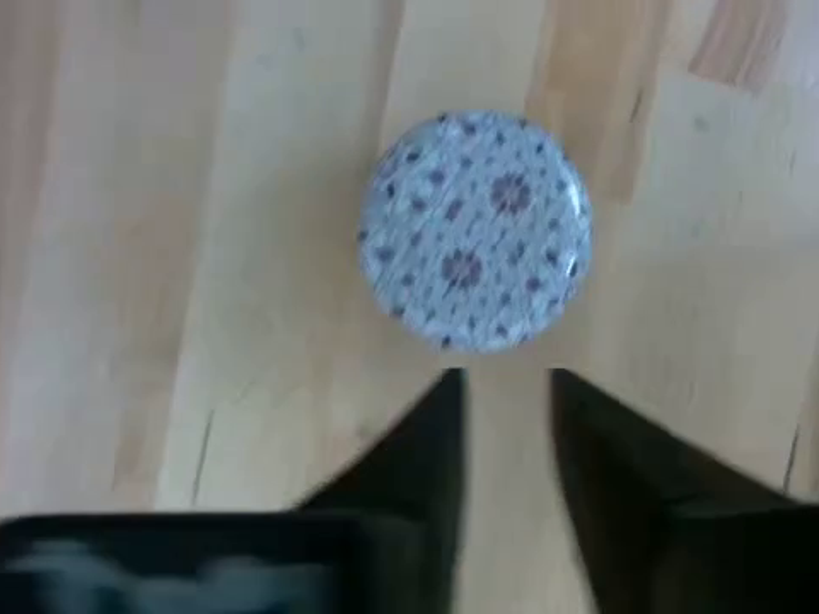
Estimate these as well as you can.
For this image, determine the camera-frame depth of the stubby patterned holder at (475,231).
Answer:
Close to 11.8 cm.
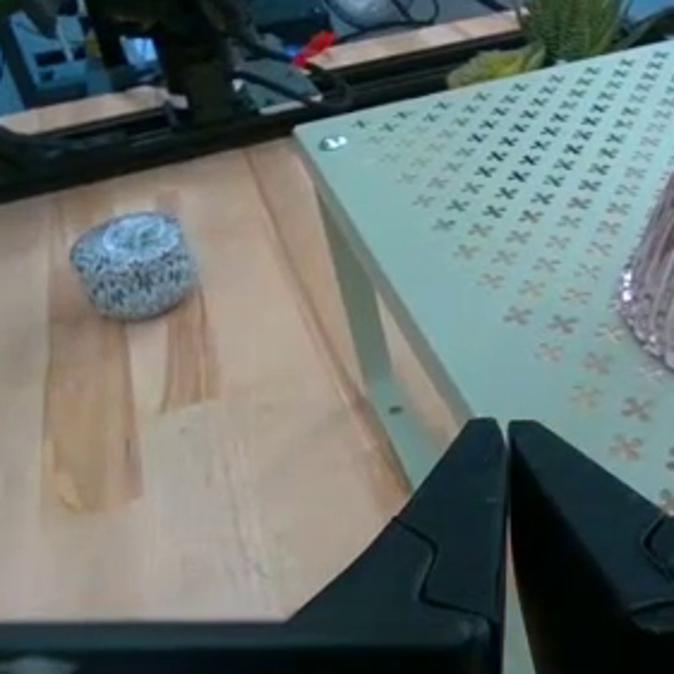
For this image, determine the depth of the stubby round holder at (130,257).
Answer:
Close to 41.5 cm.
